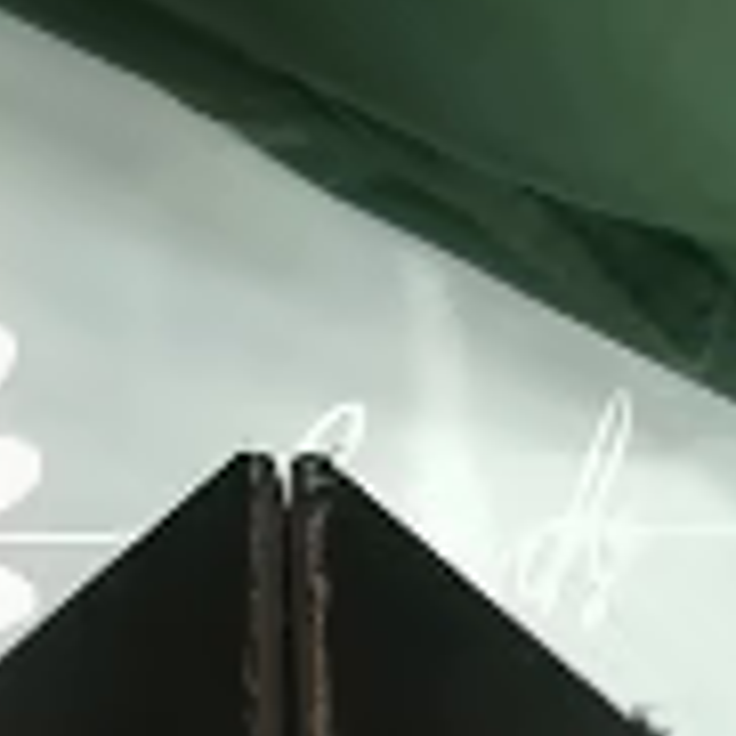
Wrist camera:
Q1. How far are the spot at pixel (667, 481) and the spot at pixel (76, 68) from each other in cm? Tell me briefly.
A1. I get 15.1 centimetres.

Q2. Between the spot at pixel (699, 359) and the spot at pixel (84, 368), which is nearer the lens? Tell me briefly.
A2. The spot at pixel (84, 368) is the nearer one.

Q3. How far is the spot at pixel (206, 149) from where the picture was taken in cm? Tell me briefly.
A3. I'd say 32.5 centimetres.

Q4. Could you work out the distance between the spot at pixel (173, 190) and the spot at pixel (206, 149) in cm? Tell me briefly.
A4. Straight line: 0.9 centimetres.

